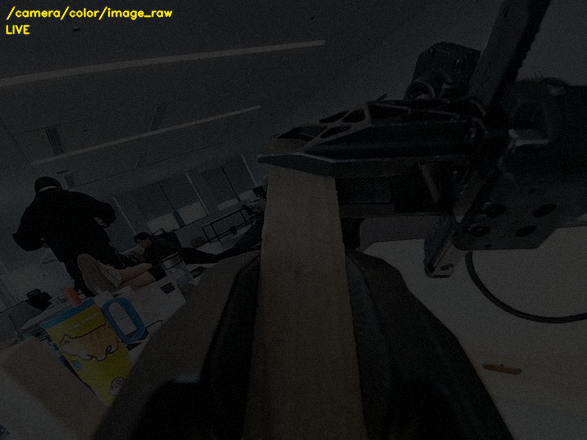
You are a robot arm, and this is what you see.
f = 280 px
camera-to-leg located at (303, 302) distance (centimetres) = 8.3
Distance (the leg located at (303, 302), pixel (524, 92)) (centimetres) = 12.3
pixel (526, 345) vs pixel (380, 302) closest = pixel (380, 302)
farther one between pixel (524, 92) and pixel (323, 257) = pixel (524, 92)
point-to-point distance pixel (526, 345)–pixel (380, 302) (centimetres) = 31.4
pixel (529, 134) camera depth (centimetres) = 11.1
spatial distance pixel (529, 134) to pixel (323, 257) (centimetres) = 9.8
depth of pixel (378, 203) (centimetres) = 13.9
